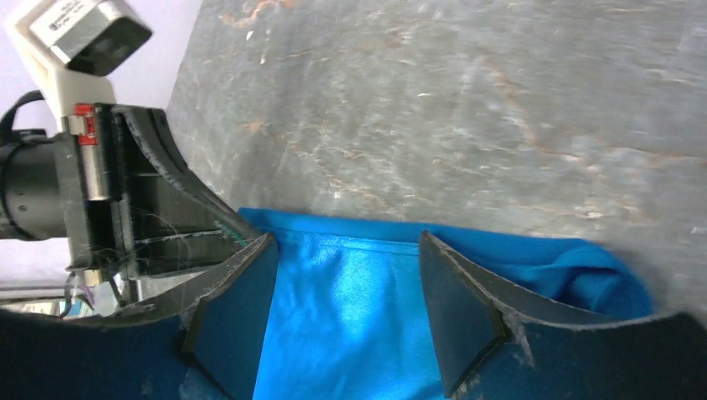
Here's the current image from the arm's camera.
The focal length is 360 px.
the spot at (x=243, y=383) camera depth ... 4 in.
relative depth the spot at (x=107, y=51) wrt the spot at (x=258, y=290) ... 3 in.
estimated depth of the spot at (x=665, y=67) ... 4 in.
nearer item, the spot at (x=531, y=376) vs the spot at (x=297, y=189) ... The spot at (x=531, y=376).
the spot at (x=144, y=38) camera distance ... 8 in.
